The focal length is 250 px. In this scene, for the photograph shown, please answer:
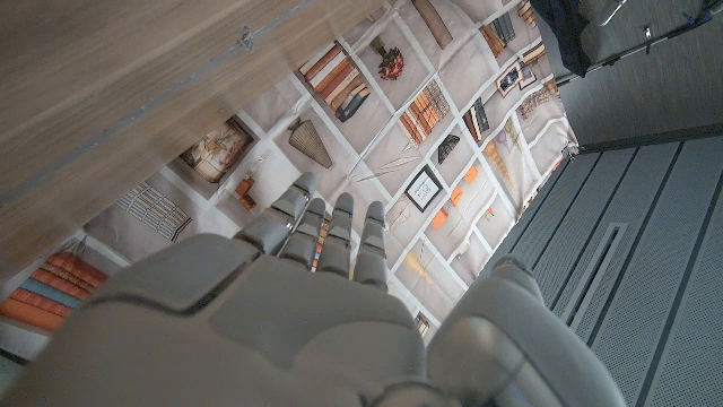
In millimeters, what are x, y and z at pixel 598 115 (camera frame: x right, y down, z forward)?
(1781, -685, 1924)

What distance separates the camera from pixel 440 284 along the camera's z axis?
0.862m

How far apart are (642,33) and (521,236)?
1.333 m

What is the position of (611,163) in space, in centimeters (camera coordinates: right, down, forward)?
(181.9, -33.6, 185.7)

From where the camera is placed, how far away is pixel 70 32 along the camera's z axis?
0.537ft

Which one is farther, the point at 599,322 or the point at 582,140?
the point at 582,140

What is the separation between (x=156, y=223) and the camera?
1.721ft

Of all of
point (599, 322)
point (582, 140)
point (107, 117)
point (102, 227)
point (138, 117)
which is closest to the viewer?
point (107, 117)

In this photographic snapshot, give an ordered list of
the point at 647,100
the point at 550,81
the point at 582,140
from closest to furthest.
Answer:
1. the point at 550,81
2. the point at 647,100
3. the point at 582,140

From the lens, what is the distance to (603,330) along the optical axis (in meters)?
1.195

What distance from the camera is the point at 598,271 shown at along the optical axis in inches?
54.82

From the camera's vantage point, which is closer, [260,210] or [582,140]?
[260,210]

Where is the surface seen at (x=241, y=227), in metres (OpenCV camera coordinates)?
(-0.295, 0.033, 0.592)

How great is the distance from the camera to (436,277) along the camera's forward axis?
2.799ft

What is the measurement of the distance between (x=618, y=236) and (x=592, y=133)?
98.1 centimetres

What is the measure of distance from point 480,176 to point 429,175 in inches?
8.78

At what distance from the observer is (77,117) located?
22.9 cm

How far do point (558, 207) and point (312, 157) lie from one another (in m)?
1.988

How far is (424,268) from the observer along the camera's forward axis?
2.716 feet

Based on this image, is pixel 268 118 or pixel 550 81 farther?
pixel 550 81

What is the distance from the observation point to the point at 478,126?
86.8cm

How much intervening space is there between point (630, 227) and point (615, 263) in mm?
261

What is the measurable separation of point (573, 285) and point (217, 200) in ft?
5.828
